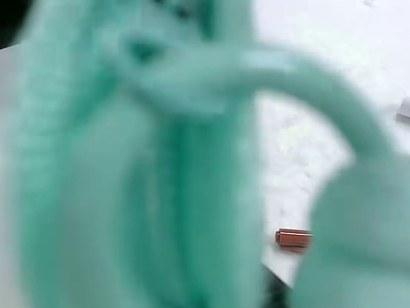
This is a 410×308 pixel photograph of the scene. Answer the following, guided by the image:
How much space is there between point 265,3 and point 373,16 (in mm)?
120

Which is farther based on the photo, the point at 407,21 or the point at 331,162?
the point at 407,21

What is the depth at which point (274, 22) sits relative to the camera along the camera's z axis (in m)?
0.383

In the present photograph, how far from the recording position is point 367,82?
317 millimetres

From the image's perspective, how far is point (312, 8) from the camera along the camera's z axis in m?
0.392

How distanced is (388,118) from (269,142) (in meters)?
0.105

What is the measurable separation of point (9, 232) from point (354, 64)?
337mm

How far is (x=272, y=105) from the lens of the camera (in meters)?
0.311

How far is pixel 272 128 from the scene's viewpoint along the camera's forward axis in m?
0.296

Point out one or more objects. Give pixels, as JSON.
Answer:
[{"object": "teal material", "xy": [160, 176]}]

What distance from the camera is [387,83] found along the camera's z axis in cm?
31.3

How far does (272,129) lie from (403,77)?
0.449 ft

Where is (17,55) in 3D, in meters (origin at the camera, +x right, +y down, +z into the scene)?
(-0.204, -0.108, 0.379)

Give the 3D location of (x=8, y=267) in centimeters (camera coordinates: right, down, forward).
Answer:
(-14.1, 8.1, 24.6)

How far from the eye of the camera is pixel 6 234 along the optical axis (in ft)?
0.857

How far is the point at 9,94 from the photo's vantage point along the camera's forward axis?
0.350 meters
